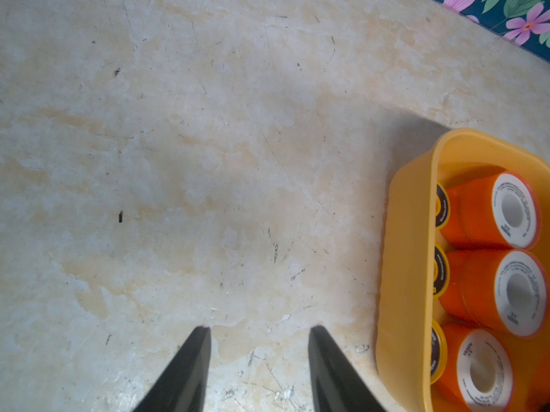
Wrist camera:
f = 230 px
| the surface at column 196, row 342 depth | 76 mm. |
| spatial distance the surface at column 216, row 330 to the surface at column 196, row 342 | 129 mm. |
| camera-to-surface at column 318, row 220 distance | 233 mm. |
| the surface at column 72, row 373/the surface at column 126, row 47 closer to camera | The surface at column 72, row 373. |
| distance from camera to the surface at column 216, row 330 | 190 mm. |
